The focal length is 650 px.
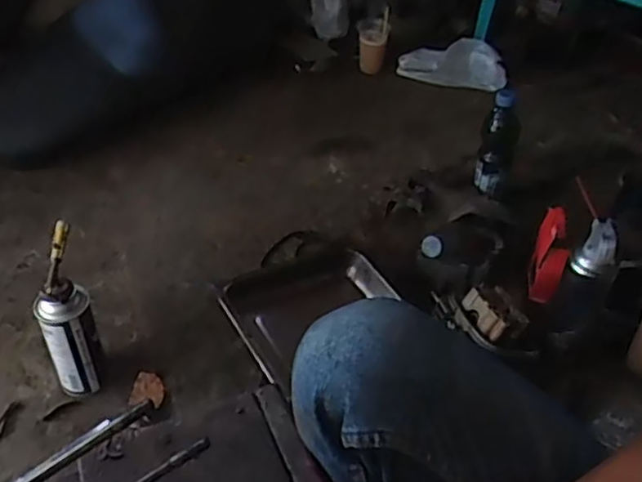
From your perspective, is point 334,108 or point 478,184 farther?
point 334,108

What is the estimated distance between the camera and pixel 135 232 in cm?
118.0

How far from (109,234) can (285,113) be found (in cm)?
56.4

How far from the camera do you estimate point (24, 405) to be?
91.1 centimetres

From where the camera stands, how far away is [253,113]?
153.9 centimetres

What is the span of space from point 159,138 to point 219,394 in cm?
80.5

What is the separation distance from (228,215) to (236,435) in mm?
641

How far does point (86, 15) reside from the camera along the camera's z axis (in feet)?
4.338

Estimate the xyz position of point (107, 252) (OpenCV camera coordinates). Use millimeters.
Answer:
(-373, 19, 1136)

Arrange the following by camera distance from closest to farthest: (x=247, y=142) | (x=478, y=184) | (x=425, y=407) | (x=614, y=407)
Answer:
(x=425, y=407) < (x=614, y=407) < (x=478, y=184) < (x=247, y=142)

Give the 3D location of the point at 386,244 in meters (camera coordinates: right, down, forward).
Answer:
(0.113, 0.006, 1.121)

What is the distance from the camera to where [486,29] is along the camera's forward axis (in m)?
1.501

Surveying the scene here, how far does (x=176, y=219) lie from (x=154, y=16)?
527mm

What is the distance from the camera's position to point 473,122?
4.909 ft

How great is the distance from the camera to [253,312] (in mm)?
986

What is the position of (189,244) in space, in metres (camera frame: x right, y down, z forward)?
(-0.229, 0.006, 1.127)

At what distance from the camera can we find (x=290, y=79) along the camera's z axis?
1551 mm

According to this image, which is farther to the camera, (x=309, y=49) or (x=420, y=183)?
(x=309, y=49)

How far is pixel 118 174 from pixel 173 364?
52.4 cm

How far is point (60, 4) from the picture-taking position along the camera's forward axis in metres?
1.613

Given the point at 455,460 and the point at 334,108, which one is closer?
the point at 455,460

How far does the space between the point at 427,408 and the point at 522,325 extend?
51.6cm

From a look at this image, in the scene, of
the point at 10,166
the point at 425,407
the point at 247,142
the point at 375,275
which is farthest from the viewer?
the point at 247,142
